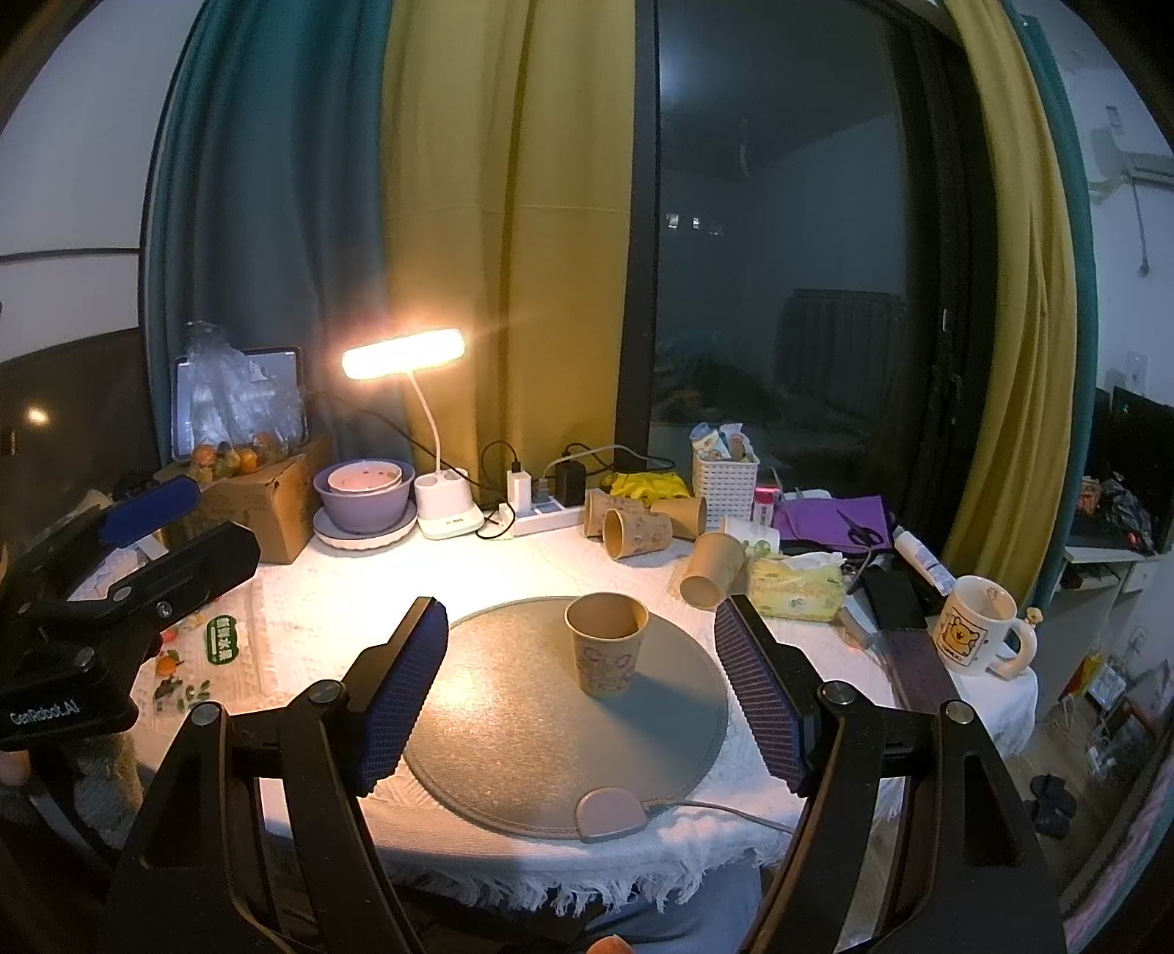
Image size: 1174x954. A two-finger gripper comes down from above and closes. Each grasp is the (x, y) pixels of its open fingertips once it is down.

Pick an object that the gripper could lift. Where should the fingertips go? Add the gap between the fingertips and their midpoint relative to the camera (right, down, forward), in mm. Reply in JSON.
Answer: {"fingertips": [[558, 654], [653, 659]], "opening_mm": 83, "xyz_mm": [20, 153, 369]}

